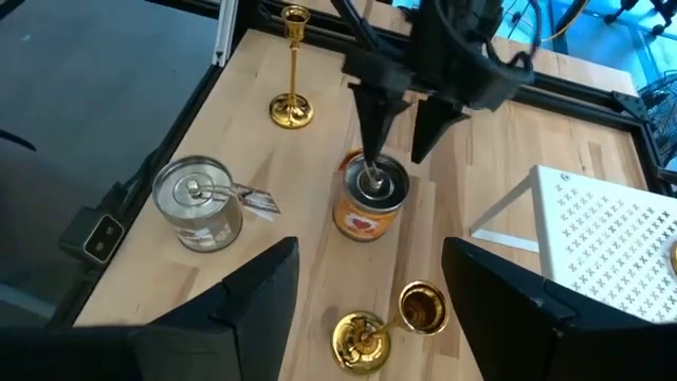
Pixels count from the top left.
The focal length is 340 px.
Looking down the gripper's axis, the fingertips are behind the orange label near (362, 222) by 255 mm.
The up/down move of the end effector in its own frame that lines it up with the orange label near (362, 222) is 115 mm down.
